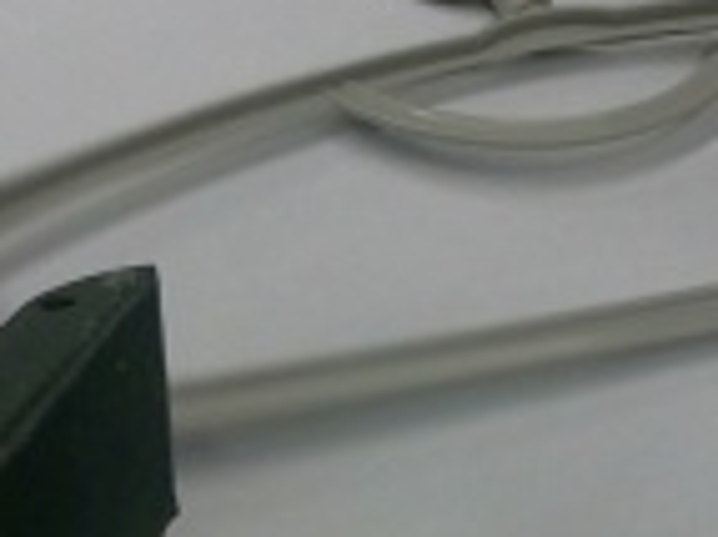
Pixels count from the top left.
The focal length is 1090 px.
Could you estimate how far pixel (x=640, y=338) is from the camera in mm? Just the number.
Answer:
229
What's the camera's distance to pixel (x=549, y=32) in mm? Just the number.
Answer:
294
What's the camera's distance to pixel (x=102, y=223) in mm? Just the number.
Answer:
253
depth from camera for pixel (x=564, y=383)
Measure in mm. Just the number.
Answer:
222
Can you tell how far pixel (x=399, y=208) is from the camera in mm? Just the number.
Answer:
256
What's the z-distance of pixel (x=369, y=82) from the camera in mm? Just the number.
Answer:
287
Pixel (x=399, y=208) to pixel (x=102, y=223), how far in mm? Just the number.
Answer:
67
